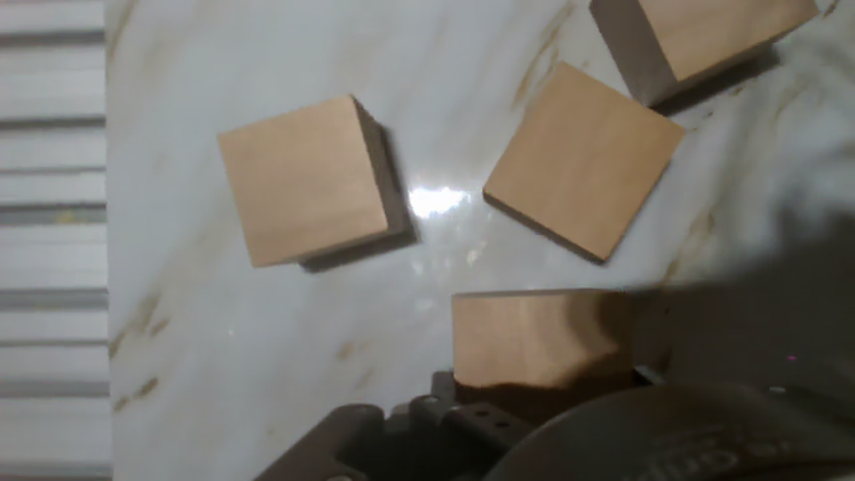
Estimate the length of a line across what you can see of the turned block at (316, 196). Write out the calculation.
True size ≈ 6.0 cm
Opposite edges: (291, 113), (333, 251)
Apparent size = √((333 - 291)² + (251 - 113)²) = 144 px
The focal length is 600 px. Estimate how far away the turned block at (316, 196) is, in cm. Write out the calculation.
Distance = focal length × true size / apparent size = 600 × 6.0 / 144 = 25.0 cm
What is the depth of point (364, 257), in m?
0.309
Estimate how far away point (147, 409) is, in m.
0.317
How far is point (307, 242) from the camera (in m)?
0.252
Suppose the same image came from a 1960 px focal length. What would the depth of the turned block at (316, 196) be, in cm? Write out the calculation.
Distance = focal length × true size / apparent size = 1960 × 6.0 / 144 = 81.7 cm
